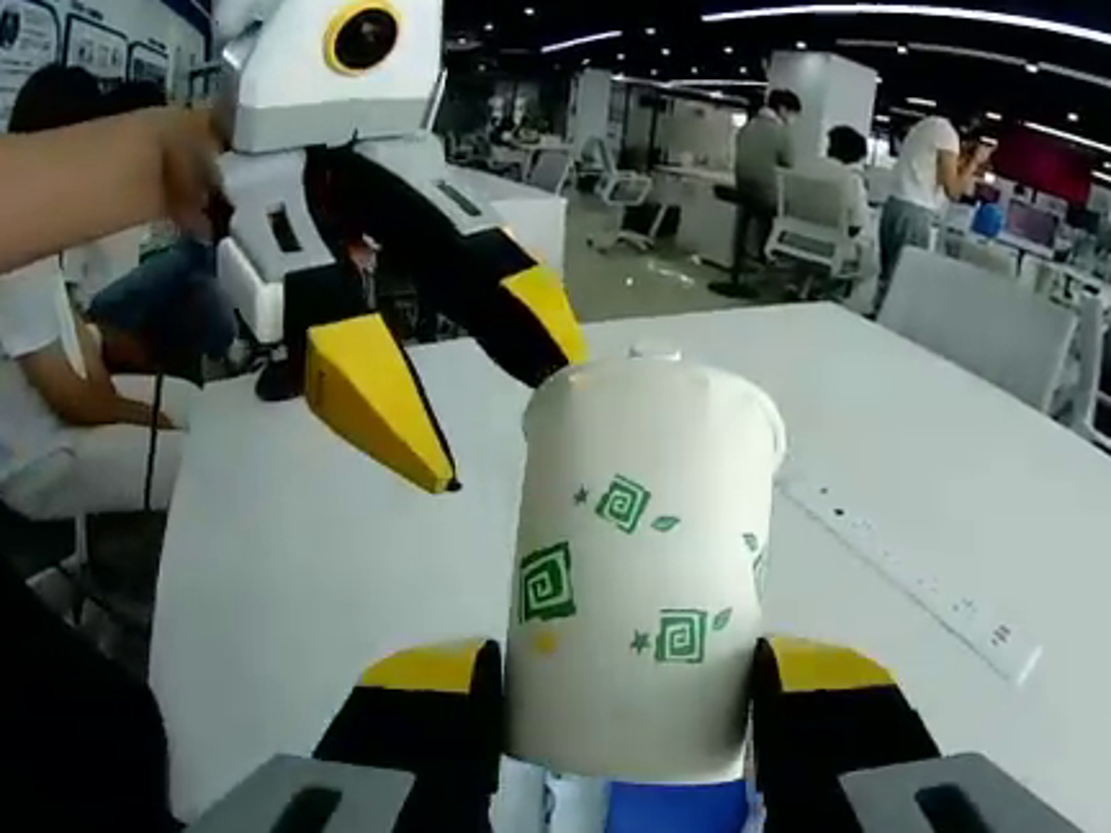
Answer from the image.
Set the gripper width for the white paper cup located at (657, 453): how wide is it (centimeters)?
Approx. 5.0 centimeters.
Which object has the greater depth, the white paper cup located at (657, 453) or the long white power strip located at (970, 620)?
The long white power strip.
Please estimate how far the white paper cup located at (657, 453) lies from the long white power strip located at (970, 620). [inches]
Approx. 18.0 inches.
